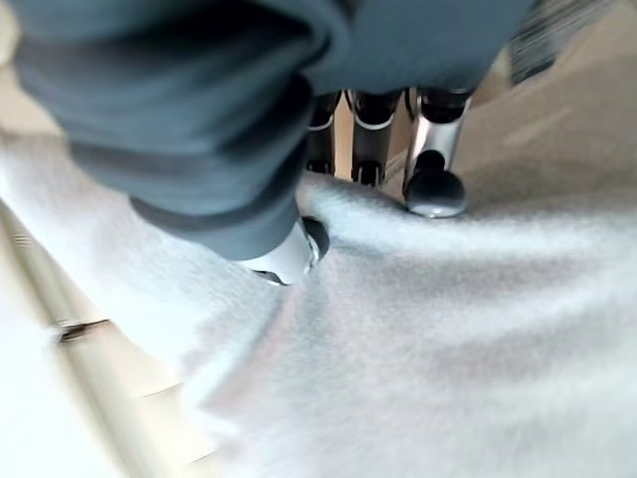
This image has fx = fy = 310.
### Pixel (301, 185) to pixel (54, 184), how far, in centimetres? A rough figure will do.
10 cm

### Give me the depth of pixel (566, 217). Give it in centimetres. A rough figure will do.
12 cm

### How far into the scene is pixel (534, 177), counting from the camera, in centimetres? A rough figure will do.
14 cm

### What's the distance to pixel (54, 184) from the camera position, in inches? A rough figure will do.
5 in

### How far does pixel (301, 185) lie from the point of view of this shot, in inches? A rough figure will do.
5 in

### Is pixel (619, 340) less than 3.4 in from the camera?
no

